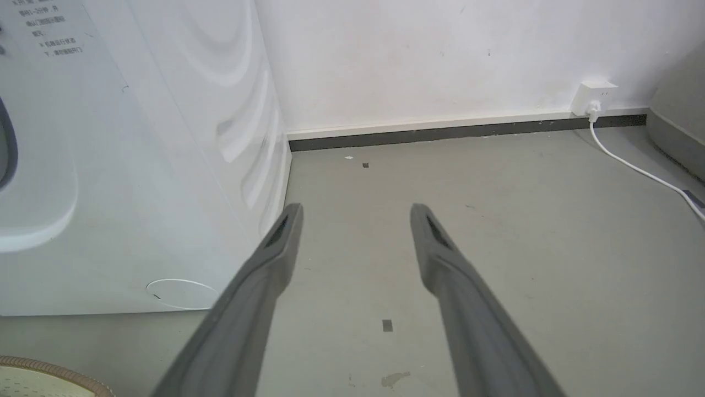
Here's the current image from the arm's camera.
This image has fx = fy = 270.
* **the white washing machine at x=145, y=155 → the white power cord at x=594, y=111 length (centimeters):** 105.7
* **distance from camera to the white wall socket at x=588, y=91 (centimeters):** 75.4
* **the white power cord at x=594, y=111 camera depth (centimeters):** 76.4
